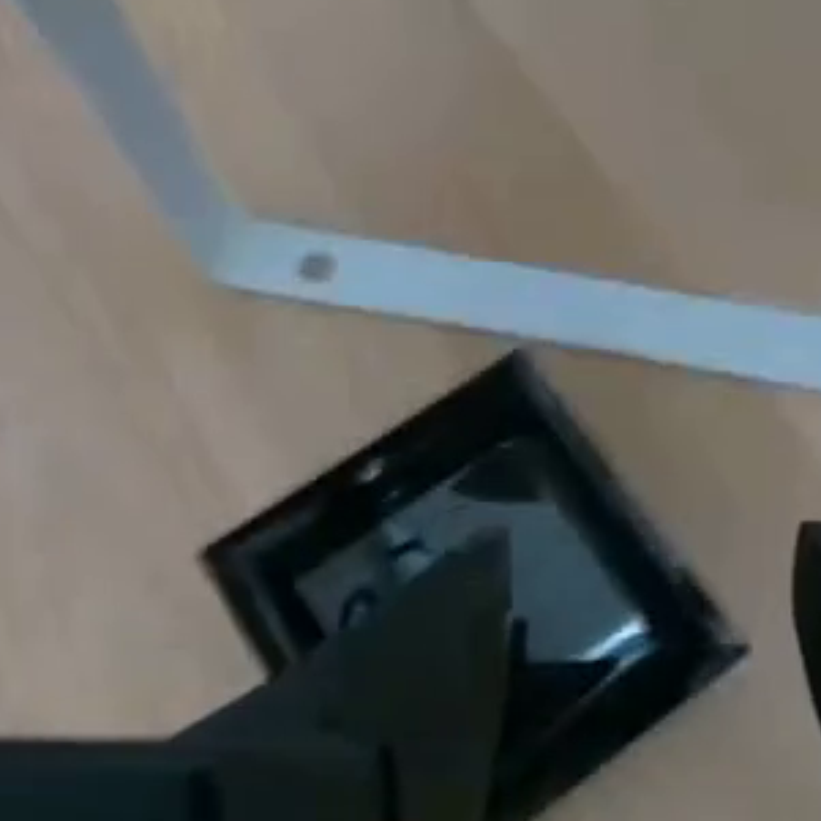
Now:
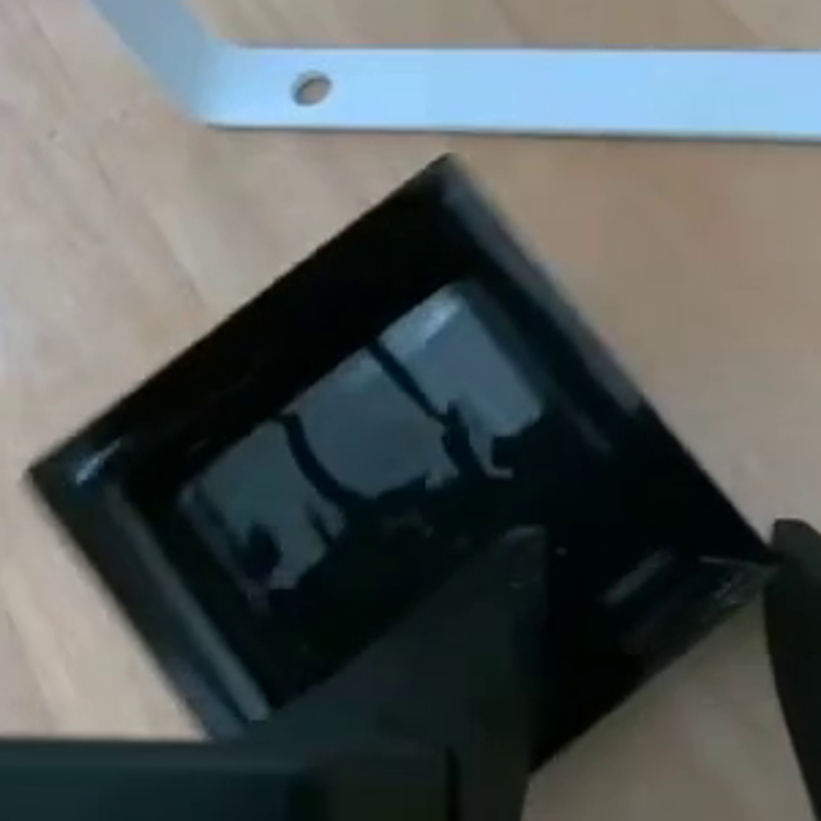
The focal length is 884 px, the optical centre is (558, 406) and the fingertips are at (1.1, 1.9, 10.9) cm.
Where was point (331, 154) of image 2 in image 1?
[331, 324]
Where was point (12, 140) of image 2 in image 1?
[34, 272]
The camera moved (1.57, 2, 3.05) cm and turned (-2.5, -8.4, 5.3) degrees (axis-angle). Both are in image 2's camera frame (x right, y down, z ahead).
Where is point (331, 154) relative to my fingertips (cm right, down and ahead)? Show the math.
Match in image 1: (331, 324)
Lens distortion: small
With the camera's turn undone = (331, 324) rotated by (2.5, 8.4, -5.3) degrees = (456, 303)
Parallax in y = 303 - 154 = 149 px
Pixels from centre = 303 - 406 = -103 px
Depth = (focal length × move down - pixels from centre × move ahead) / parallax = (884 × 2 - (-103) × 3.05) / 149 = (1768 - (-314.15)) / 149 = 2082.15 / 149 = 14.0 cm
Right of the camera = (x - centre x) × depth / focal length = (331 - 558) × 14.0 / 884 = -3.6 cm
Down from the camera = (y - centre y) × depth / focal length = (154 - 406) × 14.0 / 884 = -4.0 cm
From the fingertips = (right, down, depth) - fingertips = (-3.6, -4.0, 14.0) - (1.1, 1.9, 10.9) = (-4.7, -5.9, 3.1) cm
Between the fingers? no
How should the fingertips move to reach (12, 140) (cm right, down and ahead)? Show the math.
Match in image 1: (34, 272)
Lens distortion: small
With the camera's turn undone = (34, 272) rotated by (2.5, 8.4, -5.3) degrees = (183, 284)
Parallax in x = 183 - 12 = 171 px
Pixels from centre = 183 - 558 = -375 px
Depth = (focal length × move right - pixels from centre × move ahead) / parallax = (884 × 1.57 - (-375) × 3.05) / 171 = (1387.88 - (-1143.75)) / 171 = 2531.63 / 171 = 14.8 cm
Right of the camera ≈ -9.3 cm
Down from the camera ≈ -4.5 cm
From the fingertips = (right, down, depth) - fingertips = (-9.3, -4.5, 14.8) - (1.1, 1.9, 10.9) = (-10.4, -6.4, 3.9) cm
Between the fingers? no
